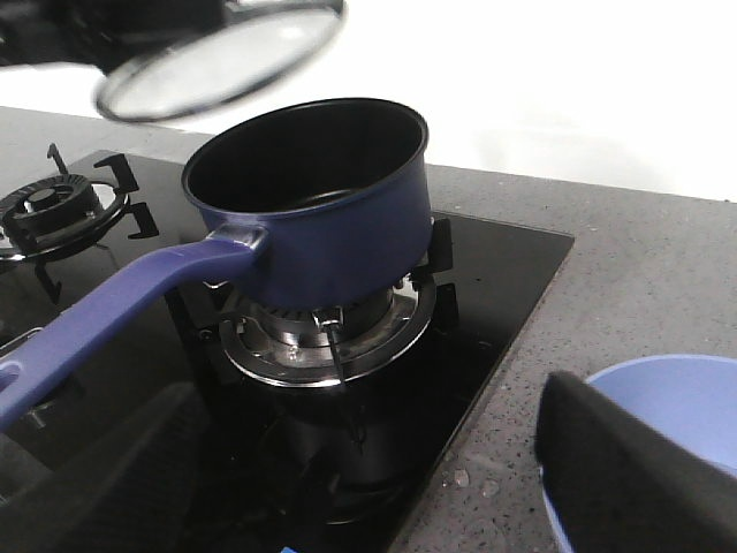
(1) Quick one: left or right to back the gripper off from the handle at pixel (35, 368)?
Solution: right
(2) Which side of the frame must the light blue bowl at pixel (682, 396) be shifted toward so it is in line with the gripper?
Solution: left
